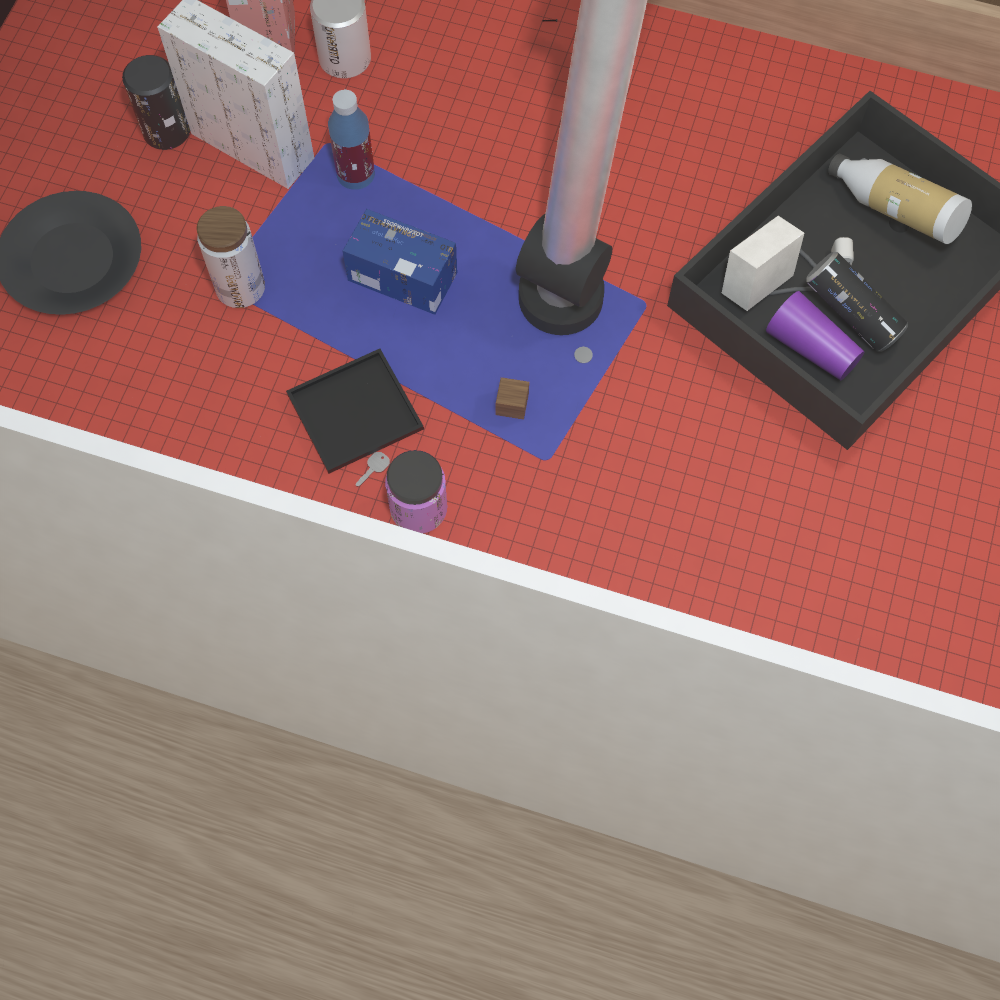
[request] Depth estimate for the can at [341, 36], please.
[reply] 1.88 meters
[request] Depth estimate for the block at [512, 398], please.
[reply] 1.73 meters
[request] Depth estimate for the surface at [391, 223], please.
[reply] 1.78 meters
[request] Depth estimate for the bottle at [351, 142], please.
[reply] 1.80 meters
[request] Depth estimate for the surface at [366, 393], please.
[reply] 1.77 meters
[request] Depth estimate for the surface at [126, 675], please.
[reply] 2.29 meters
